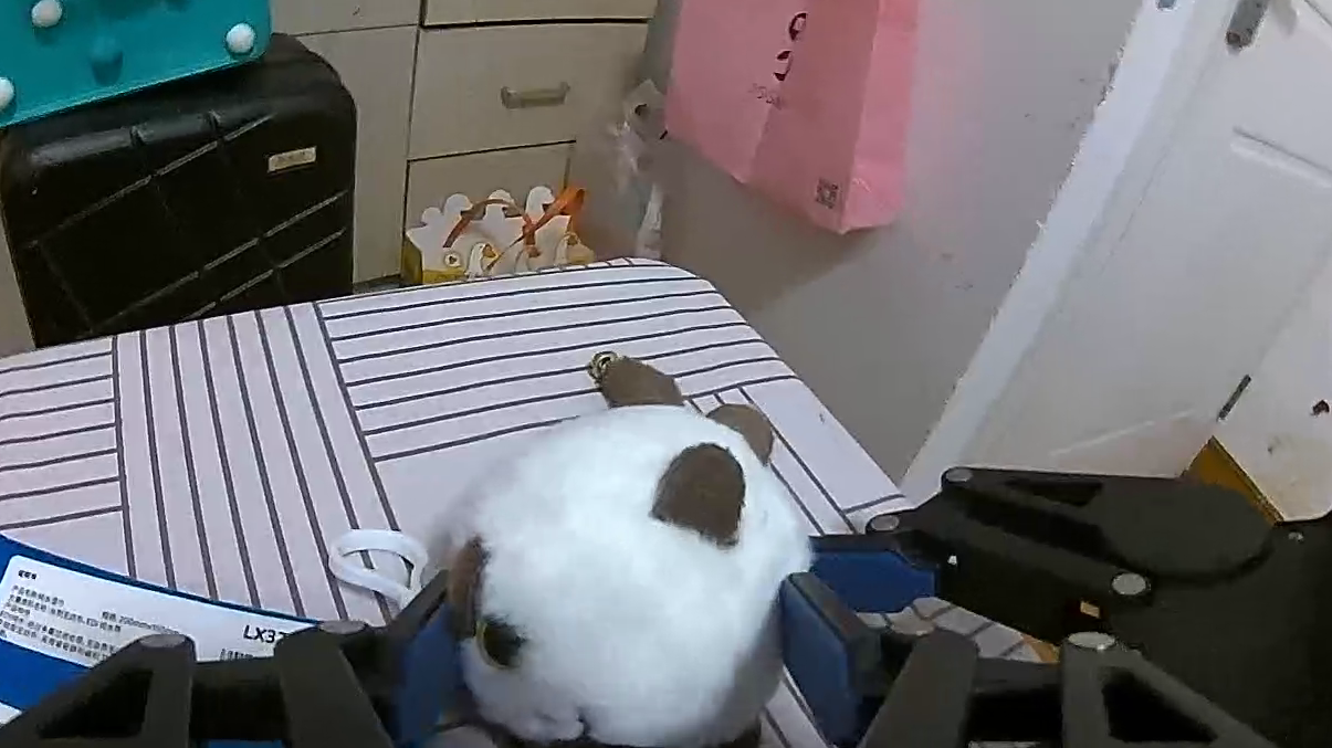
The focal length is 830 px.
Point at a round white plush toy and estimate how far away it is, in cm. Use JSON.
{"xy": [623, 578], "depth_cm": 13.2}
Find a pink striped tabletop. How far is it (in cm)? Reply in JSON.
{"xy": [170, 423], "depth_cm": 21.1}
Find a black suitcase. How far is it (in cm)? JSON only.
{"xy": [181, 202], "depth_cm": 63.9}
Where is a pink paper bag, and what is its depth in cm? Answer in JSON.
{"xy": [795, 81], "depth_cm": 77.2}
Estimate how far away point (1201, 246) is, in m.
0.79
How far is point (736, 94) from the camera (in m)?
0.84
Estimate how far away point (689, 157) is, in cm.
102.0
